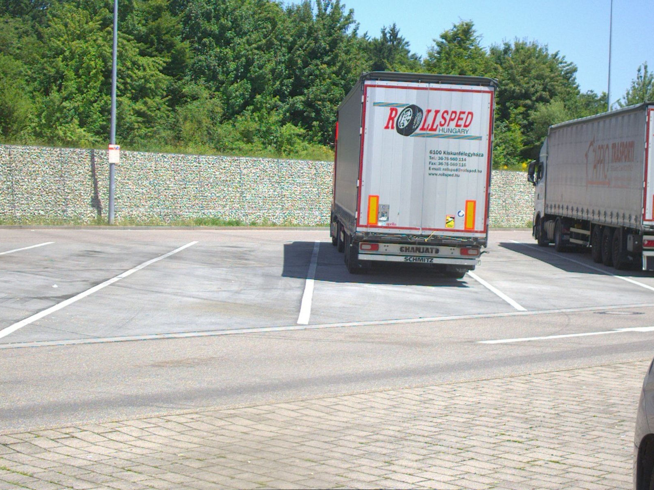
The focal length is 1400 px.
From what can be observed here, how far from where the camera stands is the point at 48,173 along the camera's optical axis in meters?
46.9

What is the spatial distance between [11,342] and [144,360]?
2.29m

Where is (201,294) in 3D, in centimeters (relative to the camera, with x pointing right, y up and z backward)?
(-204, -80, -2277)

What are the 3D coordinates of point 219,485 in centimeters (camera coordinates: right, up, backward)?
(-55, -122, -716)

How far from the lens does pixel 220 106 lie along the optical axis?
2129 inches

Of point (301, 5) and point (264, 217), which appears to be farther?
point (301, 5)

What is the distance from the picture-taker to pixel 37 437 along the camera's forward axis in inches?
324

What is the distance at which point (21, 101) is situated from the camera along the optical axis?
48745mm

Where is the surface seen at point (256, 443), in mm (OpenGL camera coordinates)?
(-419, -1181, -8393)

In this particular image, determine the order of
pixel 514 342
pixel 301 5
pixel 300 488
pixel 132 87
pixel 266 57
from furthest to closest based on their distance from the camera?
1. pixel 301 5
2. pixel 266 57
3. pixel 132 87
4. pixel 514 342
5. pixel 300 488

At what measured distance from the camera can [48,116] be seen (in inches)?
1970

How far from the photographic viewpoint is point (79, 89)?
165 ft

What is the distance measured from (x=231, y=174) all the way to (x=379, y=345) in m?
37.0

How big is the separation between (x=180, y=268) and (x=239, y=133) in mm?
28096

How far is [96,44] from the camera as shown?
51184mm

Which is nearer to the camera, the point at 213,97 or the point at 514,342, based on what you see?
the point at 514,342

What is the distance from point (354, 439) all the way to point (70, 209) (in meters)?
39.8

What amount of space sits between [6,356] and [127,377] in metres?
2.28

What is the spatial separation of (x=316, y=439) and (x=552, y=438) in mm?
1506

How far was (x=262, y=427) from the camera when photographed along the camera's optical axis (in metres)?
8.94

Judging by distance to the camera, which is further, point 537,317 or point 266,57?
point 266,57

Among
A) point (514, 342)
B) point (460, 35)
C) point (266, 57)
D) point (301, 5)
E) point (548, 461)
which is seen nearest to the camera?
point (548, 461)

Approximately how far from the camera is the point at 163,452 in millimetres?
8022
